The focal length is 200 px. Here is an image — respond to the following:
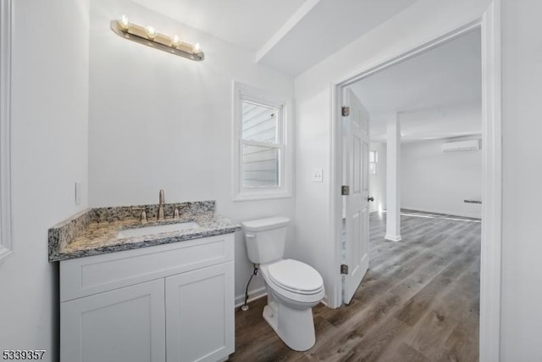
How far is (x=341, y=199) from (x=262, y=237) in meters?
0.80

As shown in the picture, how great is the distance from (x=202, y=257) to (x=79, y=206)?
0.77 m

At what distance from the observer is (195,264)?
1.16 meters

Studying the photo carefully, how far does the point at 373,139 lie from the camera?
245 inches

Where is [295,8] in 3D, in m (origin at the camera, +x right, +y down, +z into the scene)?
(0.18, -1.23, 1.45)

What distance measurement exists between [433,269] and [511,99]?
242 centimetres

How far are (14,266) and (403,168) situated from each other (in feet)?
27.2

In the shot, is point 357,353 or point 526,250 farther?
point 357,353

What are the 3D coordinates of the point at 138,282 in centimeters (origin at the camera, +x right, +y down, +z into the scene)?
(-66, 50, 101)

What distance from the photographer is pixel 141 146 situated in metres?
1.48

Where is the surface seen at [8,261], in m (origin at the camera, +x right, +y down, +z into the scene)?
(-0.77, 0.23, 0.59)

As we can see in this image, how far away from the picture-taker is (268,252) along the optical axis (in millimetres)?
1752

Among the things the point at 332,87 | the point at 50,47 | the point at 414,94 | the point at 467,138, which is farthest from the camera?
the point at 467,138

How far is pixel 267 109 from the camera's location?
217 centimetres

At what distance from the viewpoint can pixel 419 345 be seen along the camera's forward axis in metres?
1.43

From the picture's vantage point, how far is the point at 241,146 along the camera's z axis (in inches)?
76.1

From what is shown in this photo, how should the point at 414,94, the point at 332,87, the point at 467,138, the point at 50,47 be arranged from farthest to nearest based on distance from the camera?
the point at 467,138
the point at 414,94
the point at 332,87
the point at 50,47

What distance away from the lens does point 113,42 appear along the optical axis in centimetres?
139

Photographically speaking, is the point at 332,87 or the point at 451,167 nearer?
the point at 332,87

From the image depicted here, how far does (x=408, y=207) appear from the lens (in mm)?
6977

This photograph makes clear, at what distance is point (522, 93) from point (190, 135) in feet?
6.31

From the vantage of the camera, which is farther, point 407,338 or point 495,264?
point 407,338

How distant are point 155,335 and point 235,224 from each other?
0.69 m
